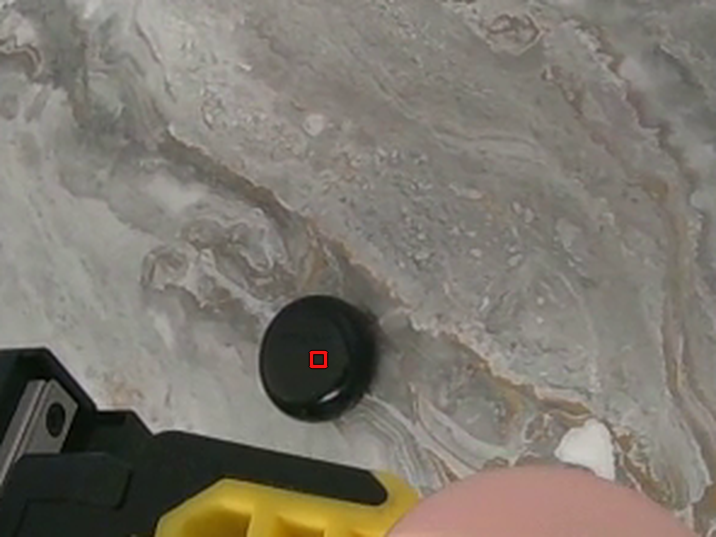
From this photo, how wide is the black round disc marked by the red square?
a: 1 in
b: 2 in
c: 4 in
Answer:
b
